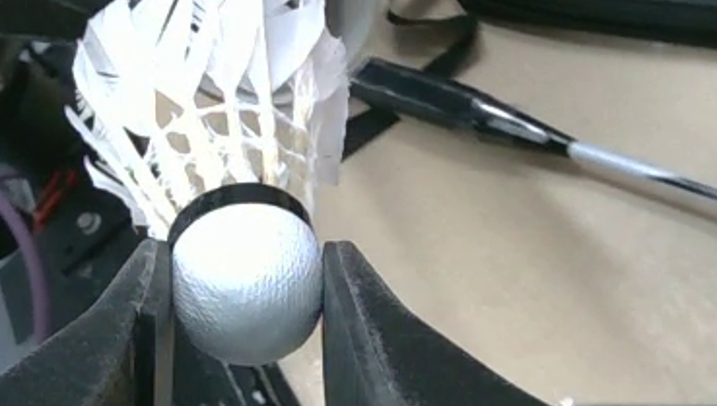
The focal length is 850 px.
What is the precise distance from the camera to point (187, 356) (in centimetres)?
43.8

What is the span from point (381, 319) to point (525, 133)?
0.966 ft

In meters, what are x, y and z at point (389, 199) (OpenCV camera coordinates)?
(0.014, -0.002, 0.425)

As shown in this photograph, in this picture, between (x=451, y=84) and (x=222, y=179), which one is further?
(x=451, y=84)

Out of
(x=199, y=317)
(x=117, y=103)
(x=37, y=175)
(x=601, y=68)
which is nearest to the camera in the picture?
(x=199, y=317)

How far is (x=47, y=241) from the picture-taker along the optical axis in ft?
1.706

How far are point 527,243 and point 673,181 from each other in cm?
6.5

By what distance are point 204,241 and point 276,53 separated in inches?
1.96

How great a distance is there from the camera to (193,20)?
0.166 metres

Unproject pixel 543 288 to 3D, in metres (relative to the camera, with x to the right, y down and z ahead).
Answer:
(0.076, 0.036, 0.370)

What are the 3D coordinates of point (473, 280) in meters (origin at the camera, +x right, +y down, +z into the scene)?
(0.049, 0.034, 0.386)

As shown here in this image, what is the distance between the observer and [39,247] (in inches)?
20.48

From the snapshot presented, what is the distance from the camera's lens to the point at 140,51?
16.4cm

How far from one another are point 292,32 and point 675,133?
249mm

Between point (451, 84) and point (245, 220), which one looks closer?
point (245, 220)

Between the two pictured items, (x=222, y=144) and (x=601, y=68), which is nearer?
(x=222, y=144)

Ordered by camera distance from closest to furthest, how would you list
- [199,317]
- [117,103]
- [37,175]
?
[199,317] < [117,103] < [37,175]

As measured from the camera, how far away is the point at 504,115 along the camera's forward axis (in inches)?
15.45

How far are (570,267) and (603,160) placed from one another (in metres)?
0.048

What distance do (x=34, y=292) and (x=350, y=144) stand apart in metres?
0.218

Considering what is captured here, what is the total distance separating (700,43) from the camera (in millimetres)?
380

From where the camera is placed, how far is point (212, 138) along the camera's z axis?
152 millimetres

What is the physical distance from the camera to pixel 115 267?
48.5 centimetres
